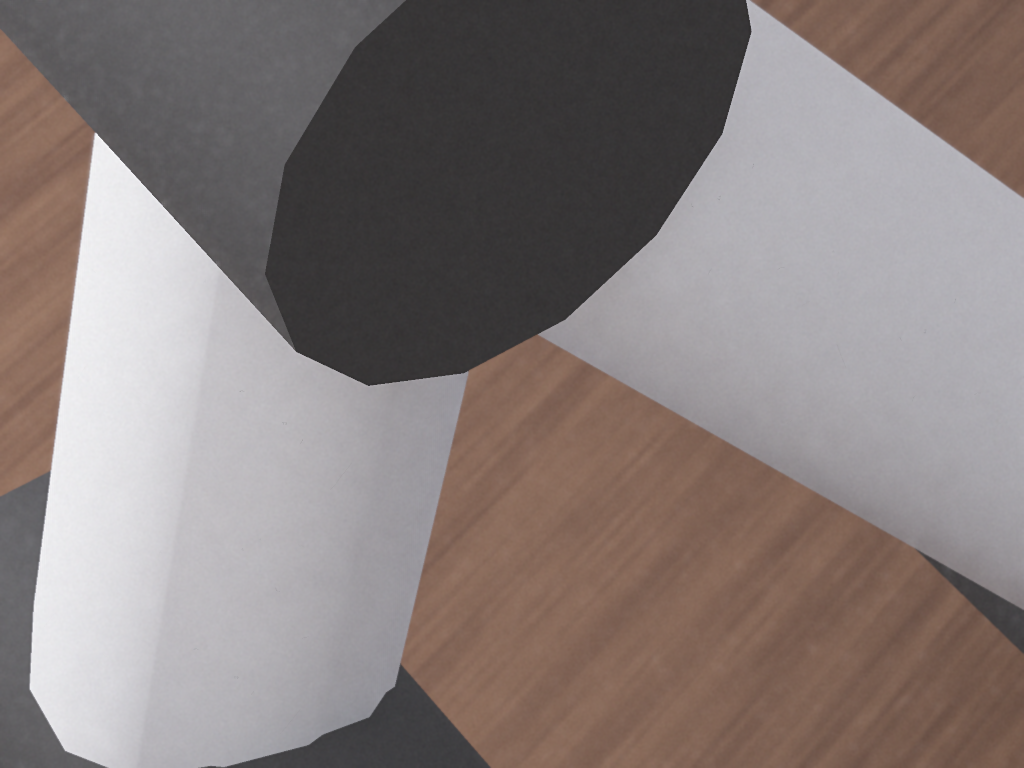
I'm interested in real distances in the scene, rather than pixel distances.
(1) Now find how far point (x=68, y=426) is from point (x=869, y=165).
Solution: 6.6 in
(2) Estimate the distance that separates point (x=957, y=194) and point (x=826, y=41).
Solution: 15.4 in
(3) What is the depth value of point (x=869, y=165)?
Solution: 25.6 in
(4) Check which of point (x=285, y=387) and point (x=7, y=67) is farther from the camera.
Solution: point (x=7, y=67)
